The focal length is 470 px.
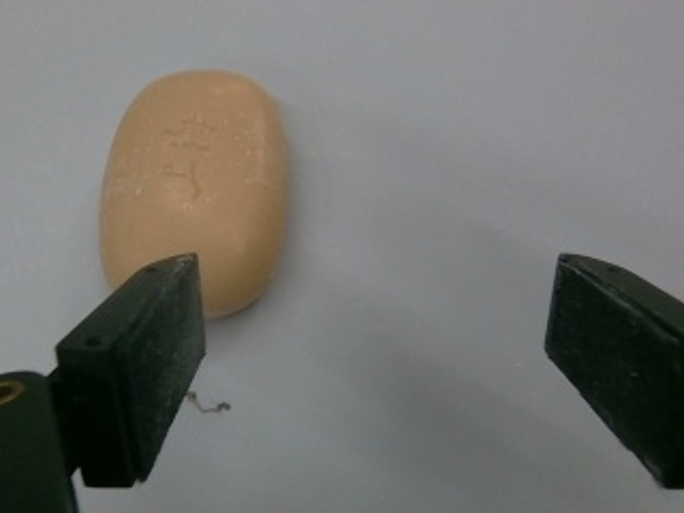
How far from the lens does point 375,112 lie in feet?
0.549

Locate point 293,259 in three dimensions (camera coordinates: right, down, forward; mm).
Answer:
(-15, 1, 147)

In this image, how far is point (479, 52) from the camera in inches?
6.97

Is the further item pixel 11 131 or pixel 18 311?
pixel 11 131

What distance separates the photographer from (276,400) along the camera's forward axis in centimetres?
13.2

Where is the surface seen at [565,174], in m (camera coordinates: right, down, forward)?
(0.076, -0.028, 0.158)

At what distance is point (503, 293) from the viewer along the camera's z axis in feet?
0.468

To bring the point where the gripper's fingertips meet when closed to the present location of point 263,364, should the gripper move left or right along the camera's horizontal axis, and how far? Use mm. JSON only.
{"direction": "left", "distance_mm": 31}

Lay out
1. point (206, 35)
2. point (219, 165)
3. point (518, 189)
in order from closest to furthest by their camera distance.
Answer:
point (219, 165) < point (518, 189) < point (206, 35)

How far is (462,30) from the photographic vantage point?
18.2 cm

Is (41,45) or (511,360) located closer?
(511,360)

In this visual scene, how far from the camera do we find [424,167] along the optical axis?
15.9 cm

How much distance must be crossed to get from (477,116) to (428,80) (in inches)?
0.92

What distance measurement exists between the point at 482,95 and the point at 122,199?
0.127 m

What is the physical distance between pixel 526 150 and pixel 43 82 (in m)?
0.182

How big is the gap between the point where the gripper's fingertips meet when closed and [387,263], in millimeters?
35

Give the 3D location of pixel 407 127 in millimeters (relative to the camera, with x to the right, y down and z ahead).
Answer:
(23, -46, 165)

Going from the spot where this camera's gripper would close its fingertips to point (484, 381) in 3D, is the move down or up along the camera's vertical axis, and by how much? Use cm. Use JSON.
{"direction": "down", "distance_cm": 2.9}

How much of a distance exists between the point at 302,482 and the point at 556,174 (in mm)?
126

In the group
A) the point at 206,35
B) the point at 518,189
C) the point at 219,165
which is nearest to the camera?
the point at 219,165

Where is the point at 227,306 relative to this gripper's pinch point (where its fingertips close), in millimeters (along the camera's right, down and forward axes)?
(-40, 8, 17)

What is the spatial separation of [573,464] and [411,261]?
0.072m

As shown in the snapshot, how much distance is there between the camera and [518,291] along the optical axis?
0.143 meters

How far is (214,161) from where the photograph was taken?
131 millimetres

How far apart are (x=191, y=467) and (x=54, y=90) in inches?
5.78

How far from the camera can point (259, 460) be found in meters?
0.126

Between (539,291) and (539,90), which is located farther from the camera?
(539,90)
